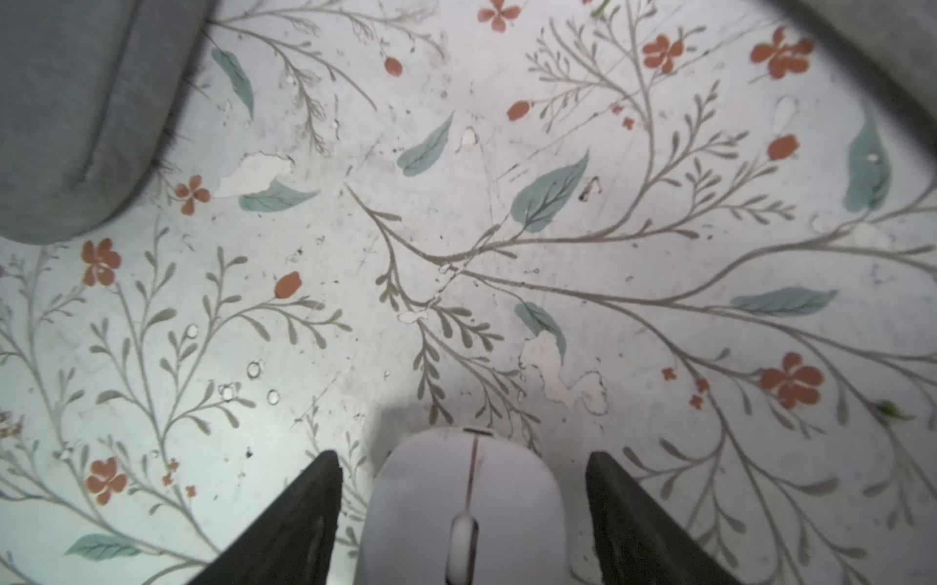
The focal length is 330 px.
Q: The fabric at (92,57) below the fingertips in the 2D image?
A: no
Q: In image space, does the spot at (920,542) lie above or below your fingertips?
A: below
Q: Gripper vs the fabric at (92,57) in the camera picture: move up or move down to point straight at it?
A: up
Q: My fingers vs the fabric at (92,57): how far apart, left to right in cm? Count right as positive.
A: -12.5
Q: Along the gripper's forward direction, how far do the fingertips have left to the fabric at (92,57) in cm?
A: 6.5
